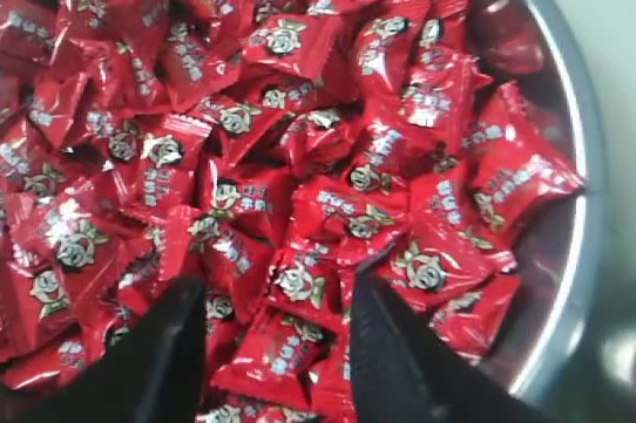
Tell me: right or left, which way does the steel bowl @ <582, 138> have to move to be centred across the width of the photo?
1. left
2. right
Answer: 1
To bring the red candies @ <259, 138> to the steel bowl @ <582, 138>, is the motion to the right or to the left in the image?
1. left
2. right
Answer: 2
Would going 0.03 m forward take the gripper's fingertips beyond the steel bowl @ <582, 138>?
1. Yes
2. No
Answer: 2
Say the robot moves its gripper 0.2 m forward in the direction it's pointing. Would the fingertips end up short of where they'd be level with the red candies @ <259, 138>?
1. No
2. Yes
Answer: 1
